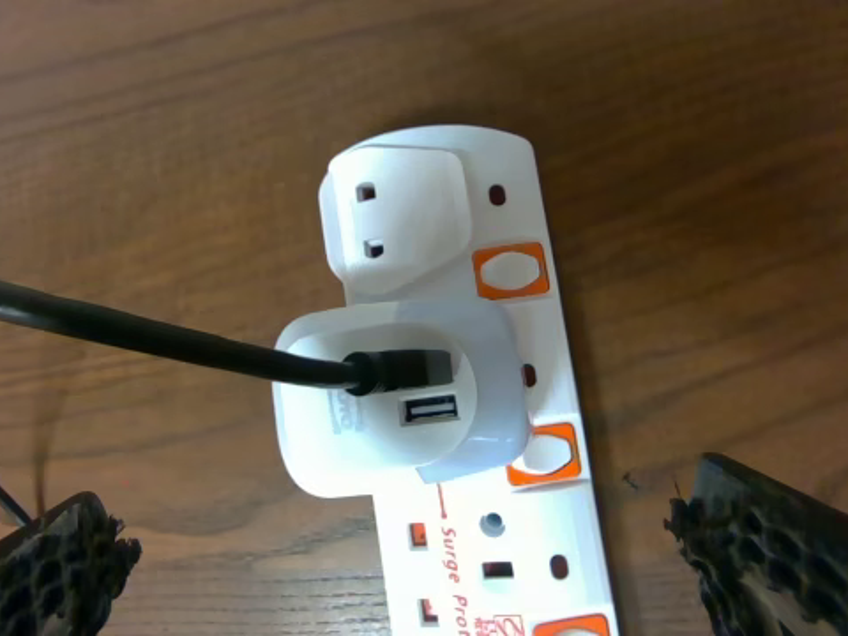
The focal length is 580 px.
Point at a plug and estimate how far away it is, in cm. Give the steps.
Pixel: (370, 442)
Edges: (276, 410), (520, 378)
Size in the image = √((520 - 276)² + (410 - 378)²) = 246 px
Physical size ≈ 6.3 cm
Depth = focal length · physical size / size in the image = 580 · 6.3 / 246 = 14.9 cm
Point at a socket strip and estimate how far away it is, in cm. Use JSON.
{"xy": [492, 541], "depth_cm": 16.4}
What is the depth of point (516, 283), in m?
0.169
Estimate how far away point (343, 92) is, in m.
0.215
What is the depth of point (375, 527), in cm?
19.9
